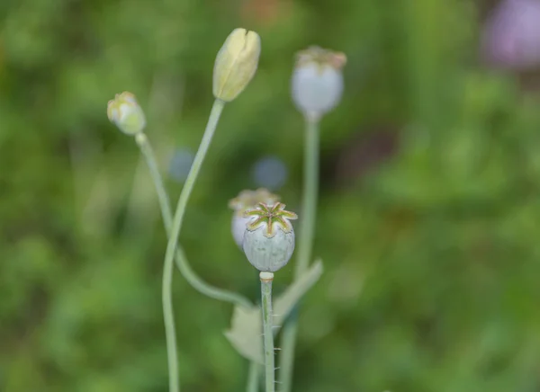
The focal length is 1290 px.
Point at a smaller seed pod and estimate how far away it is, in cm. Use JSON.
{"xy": [318, 81], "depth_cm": 54.1}
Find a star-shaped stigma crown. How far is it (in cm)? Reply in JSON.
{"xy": [270, 218], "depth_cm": 39.7}
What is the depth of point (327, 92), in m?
0.54
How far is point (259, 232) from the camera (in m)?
0.40
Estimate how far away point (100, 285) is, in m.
0.70
